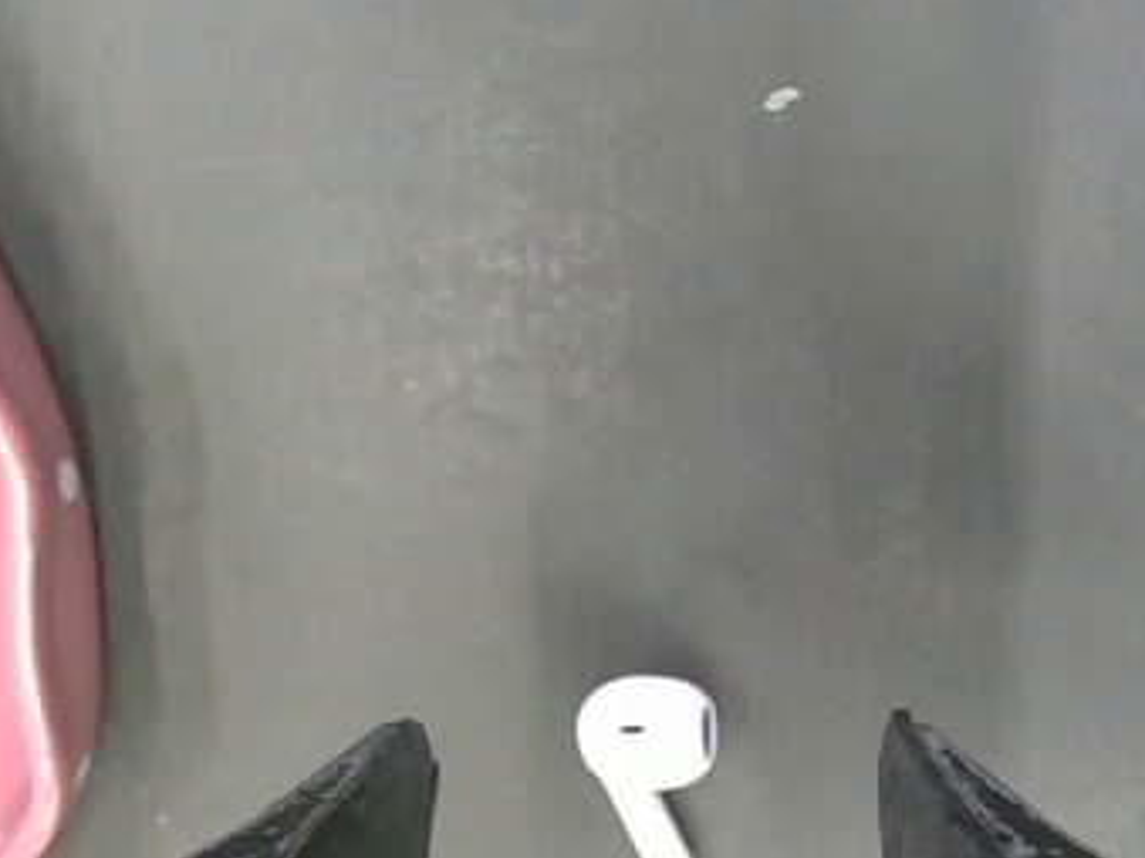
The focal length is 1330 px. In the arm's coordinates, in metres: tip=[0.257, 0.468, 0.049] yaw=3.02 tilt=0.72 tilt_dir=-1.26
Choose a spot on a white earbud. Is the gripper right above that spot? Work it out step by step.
White earbud: at (646, 731)
Where the gripper would land: (738, 672)
Error right in the image ≈ -0.009 m
Error up in the image ≈ -0.006 m
Image right, in the arm's axes = (cos(yaw), sin(yaw)) = (cos(3.02), sin(3.02)) = (-0.993, 0.121)
Image up, in the arm's axes = (-sin(yaw), cos(yaw)) = (-0.121, -0.993)
Move = error right × image right + error up × image up = -0.009 × (-0.993, 0.121) + (-0.006) × (-0.121, -0.993) = (0.010, 0.005) m
Goal = tip + move = (0.257, 0.468) + (0.010, 0.005) = (0.267, 0.473) m
Distance to move = √(0.010² + 0.005²) = 0.011 m
Lined up (within 0.02 m)? 0.011 < 0.02, so yes
